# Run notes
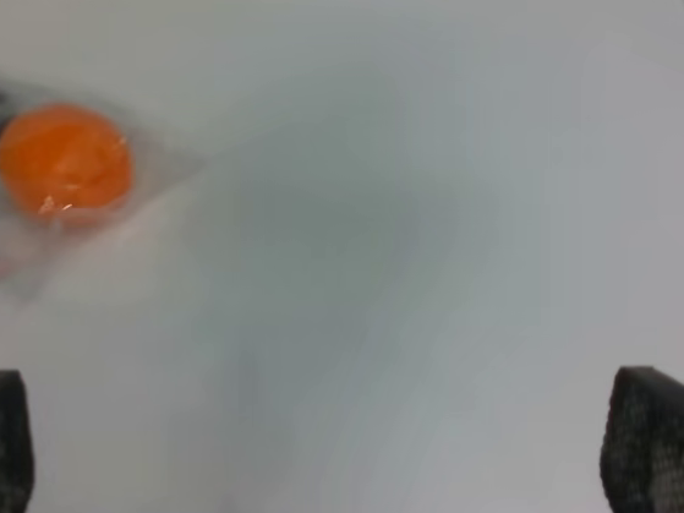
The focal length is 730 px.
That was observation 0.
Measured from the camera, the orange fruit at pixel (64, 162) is 16.9 inches away.
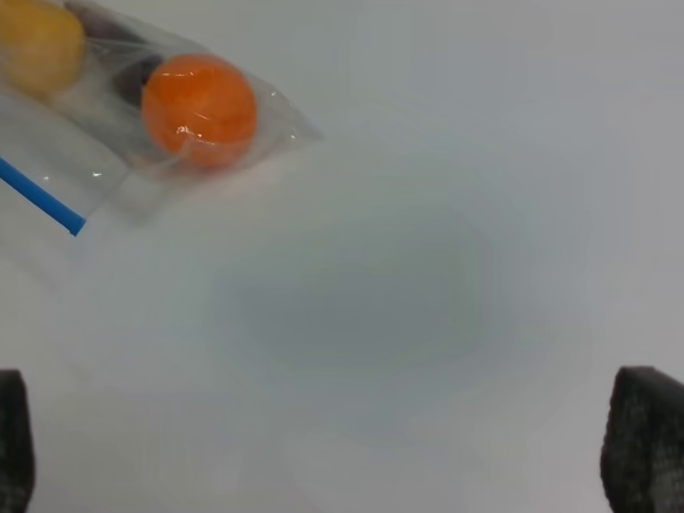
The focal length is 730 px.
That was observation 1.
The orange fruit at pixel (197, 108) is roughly 3.1 inches across.
